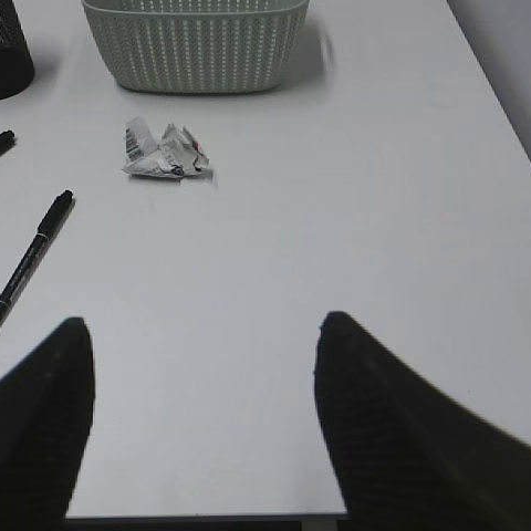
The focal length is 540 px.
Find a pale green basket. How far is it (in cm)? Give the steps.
Position in the image: (194, 47)
Edges: (97, 46), (292, 46)
Apparent size = 292 - 97 = 195 px
Real size ~ 17.2 cm
Distance from the camera = focal length * real size / apparent size = 540 * 17.2 / 195 = 47.6 cm
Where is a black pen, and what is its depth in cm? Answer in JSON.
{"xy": [56, 215], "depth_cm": 41.9}
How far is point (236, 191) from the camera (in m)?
0.438
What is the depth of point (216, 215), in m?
0.424
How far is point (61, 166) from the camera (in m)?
0.461
